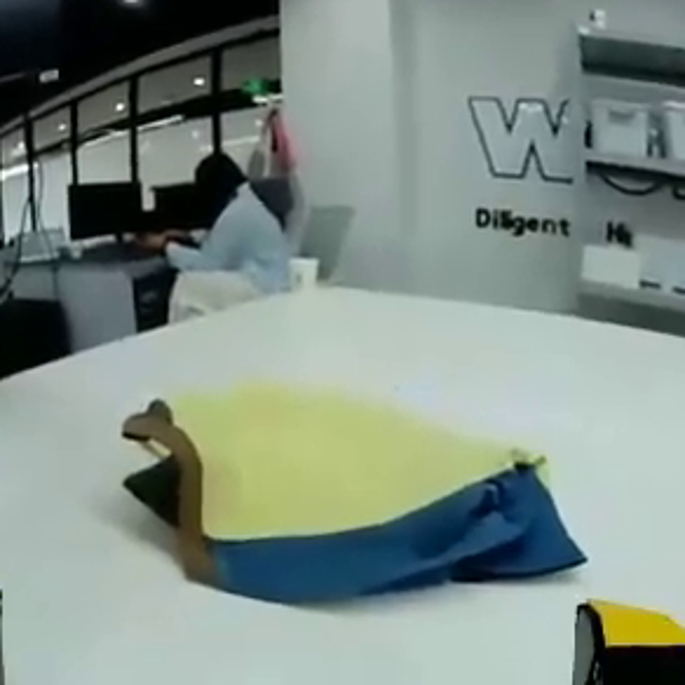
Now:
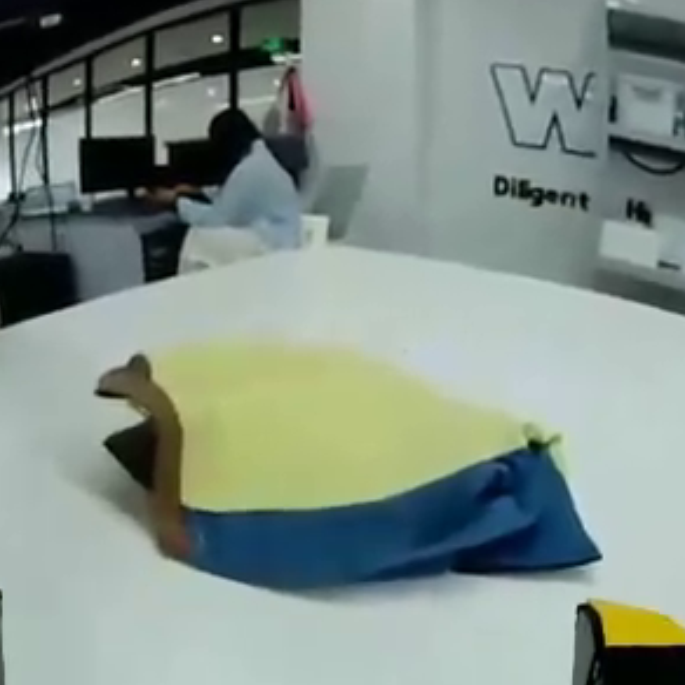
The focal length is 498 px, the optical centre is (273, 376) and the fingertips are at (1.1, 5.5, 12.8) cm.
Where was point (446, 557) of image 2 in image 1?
[446, 567]
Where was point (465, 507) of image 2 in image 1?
[460, 524]
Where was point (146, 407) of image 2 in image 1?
[167, 447]
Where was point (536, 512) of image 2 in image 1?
[524, 524]
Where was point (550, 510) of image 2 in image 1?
[537, 522]
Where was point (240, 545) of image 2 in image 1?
[256, 568]
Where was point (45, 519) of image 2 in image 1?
[73, 553]
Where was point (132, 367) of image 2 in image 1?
[152, 412]
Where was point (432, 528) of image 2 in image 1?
[432, 544]
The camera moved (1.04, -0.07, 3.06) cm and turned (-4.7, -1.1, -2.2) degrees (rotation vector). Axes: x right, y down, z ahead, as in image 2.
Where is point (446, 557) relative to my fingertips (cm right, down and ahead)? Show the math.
Same point in image 1: (446, 567)
Lens distortion: too large to triangulate
Estimated depth ≈ 23.0 cm
Right of the camera ≈ 8.8 cm
Down from the camera ≈ 9.2 cm
From the fingertips = (right, down, depth) − fingertips = (8.8, 9.2, 23.0) − (1.1, 5.5, 12.8) = (7.7, 3.7, 10.2) cm
Is that point where the fingertips would close? no
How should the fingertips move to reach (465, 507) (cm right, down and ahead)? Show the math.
Same point in image 1: (460, 524)
Lens distortion: too large to triangulate
Estimated depth ≈ 25.5 cm
Right of the camera ≈ 10.7 cm
Down from the camera ≈ 7.3 cm
From the fingertips = (right, down, depth) − fingertips = (10.7, 7.3, 25.5) − (1.1, 5.5, 12.8) = (9.6, 1.8, 12.7) cm
Is that point where the fingertips would close? no
